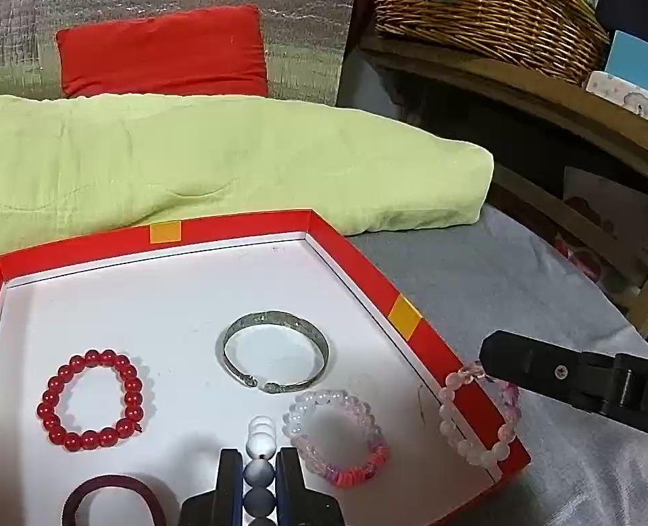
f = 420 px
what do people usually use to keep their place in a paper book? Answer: a bookmark
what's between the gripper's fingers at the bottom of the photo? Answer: it's got a string of round white and grey beads between its black fingers.
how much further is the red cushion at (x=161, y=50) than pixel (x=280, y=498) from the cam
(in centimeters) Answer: My estimate is 59.8 centimeters.
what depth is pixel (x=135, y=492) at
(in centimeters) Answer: Approximately 14.4 centimeters.
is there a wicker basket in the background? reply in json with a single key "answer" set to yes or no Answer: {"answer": "yes"}
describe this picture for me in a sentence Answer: a few bracelets sit in a white tray or box lid with a red rim, with black grippers reaching in and a light green cloth-covered thing and a red cushion behind.
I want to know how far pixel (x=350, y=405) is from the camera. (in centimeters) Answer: Depth: 21.6 centimeters.
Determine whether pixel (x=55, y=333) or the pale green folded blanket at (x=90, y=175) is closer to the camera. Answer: I'd say pixel (x=55, y=333).
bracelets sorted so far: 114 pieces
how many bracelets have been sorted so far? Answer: 114 pieces
